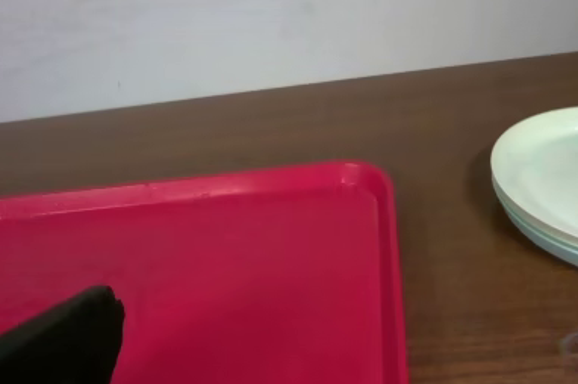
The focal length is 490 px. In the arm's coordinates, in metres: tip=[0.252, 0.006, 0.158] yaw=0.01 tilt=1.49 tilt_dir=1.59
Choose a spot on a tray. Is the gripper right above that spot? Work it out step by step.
Tray: pixel (244, 260)
Where the gripper would land: below the picture
Error right in the picture ~ -0.105 m
Error up in the picture ~ 0.198 m
Picture right, in the arm's axes = (cos(yaw), sin(yaw)) = (cos(0.01), sin(0.01)) = (1.000, 0.010)
Picture up, in the arm's axes = (-sin(yaw), cos(yaw)) = (-0.010, 1.000)
Move = error right * picture right + error up * picture up = -0.105 * (1.000, 0.010) + 0.198 * (-0.010, 1.000) = (-0.107, 0.197) m
Target = tip + move = (0.252, 0.006) + (-0.107, 0.197) = (0.145, 0.203) m
Distance to move = sqrt((-0.107)**2 + 0.197**2) = 0.224 m
Lined up (within 0.02 m)? 0.224 >= 0.02, so no
